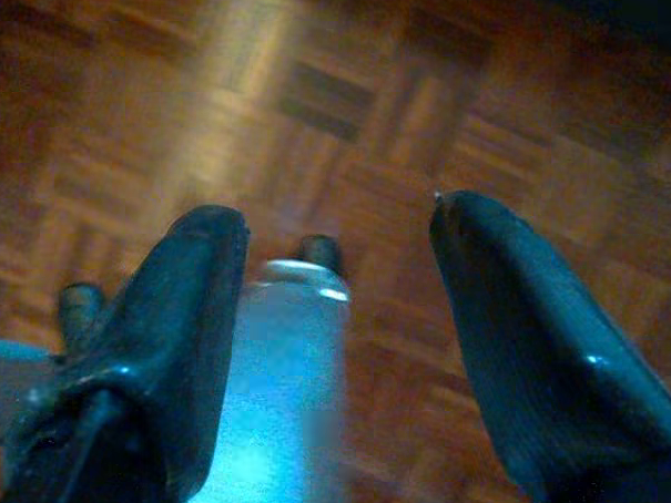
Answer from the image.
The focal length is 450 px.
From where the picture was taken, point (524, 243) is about 6.9 cm away.
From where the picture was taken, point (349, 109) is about 61.4 cm away.
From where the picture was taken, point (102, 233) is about 64.3 cm away.
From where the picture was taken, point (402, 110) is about 61.2 cm away.
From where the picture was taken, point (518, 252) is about 6.8 cm away.
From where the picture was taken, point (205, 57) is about 60.3 cm away.
